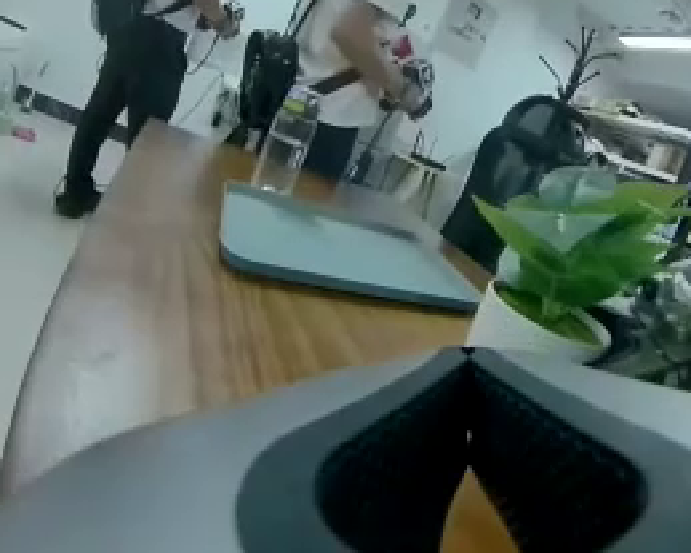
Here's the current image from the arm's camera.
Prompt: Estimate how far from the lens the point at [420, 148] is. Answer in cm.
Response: 296.1 cm

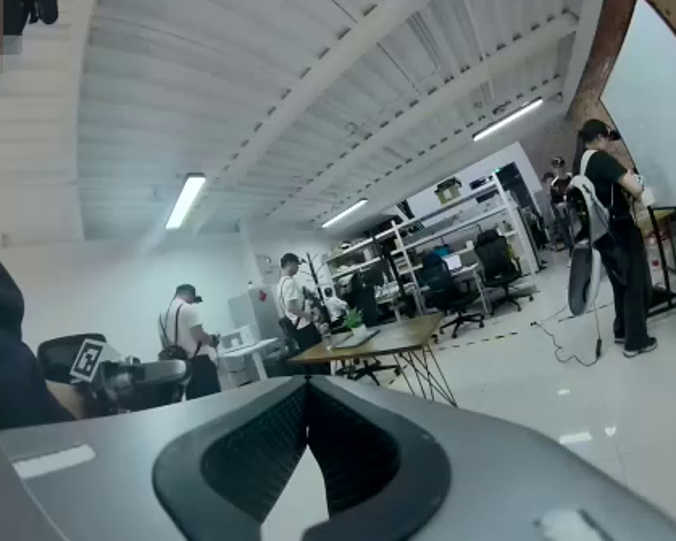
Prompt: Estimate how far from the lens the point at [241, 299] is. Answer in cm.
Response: 345.8 cm

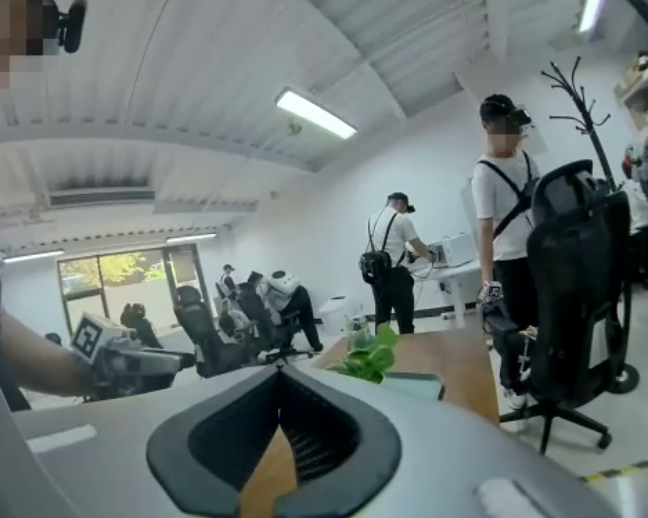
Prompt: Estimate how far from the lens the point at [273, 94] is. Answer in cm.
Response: 180.1 cm

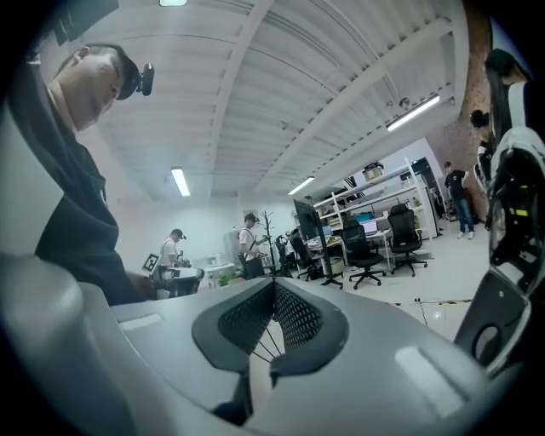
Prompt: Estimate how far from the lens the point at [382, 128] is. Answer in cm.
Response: 201.8 cm

